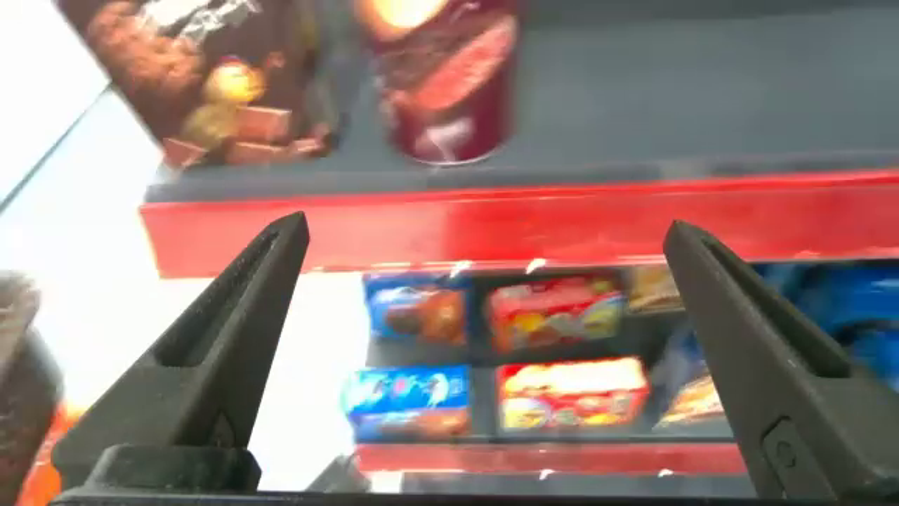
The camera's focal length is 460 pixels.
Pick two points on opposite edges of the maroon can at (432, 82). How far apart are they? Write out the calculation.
Real size ~ 5.7 cm
Endpoints: (377, 82), (510, 82)
Apparent size = 510 - 377 = 133 px
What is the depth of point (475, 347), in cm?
60.6
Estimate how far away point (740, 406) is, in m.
0.091
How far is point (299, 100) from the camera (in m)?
0.202
